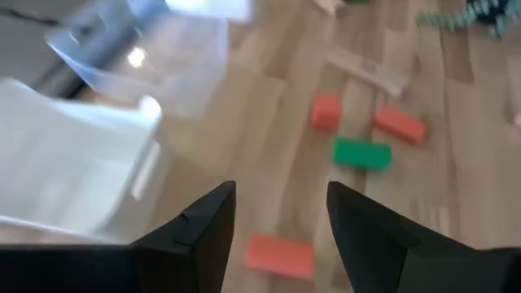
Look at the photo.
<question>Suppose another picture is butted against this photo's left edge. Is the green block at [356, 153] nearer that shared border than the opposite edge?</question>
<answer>No.</answer>
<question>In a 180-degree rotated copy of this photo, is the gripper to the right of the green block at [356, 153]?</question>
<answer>Yes.</answer>
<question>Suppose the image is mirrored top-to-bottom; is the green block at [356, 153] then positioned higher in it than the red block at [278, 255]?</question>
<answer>No.</answer>
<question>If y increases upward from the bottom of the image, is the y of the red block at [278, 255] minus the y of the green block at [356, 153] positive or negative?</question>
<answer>Negative.</answer>
